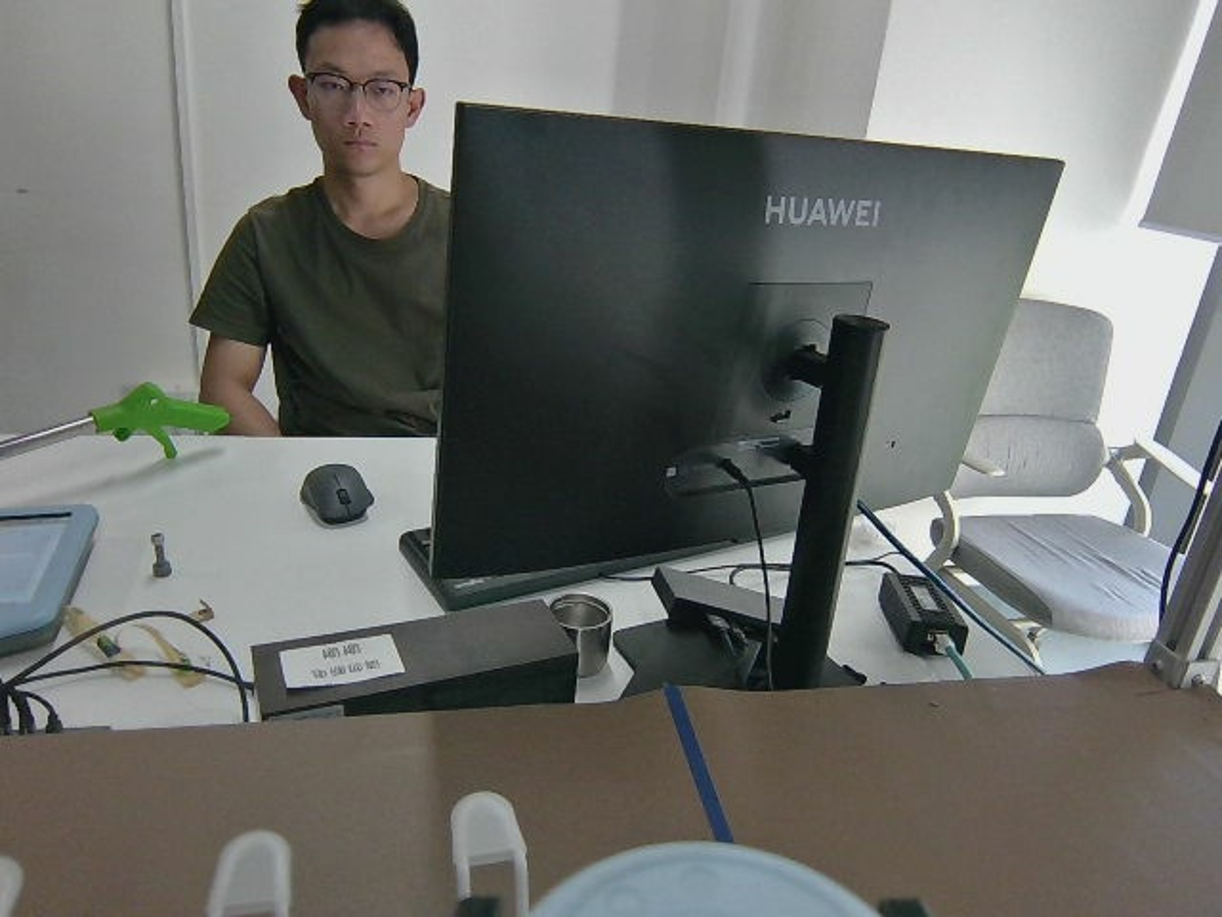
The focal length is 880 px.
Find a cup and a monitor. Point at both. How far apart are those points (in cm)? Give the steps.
Cup: at (583, 616), depth ≈ 77.5 cm
Monitor: at (646, 266), depth ≈ 57.3 cm
Gap in the image plane ≈ 26.8 cm
Depth gap = 77.5 - 57.3 = 20.2 cm
Distance = sqrt(gap in the image plane^2 + depth gap^2) = sqrt(26.8^2 + 20.2^2) = 33.6 cm
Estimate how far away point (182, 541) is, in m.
0.888
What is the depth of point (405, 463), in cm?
111.3
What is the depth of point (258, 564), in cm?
86.4
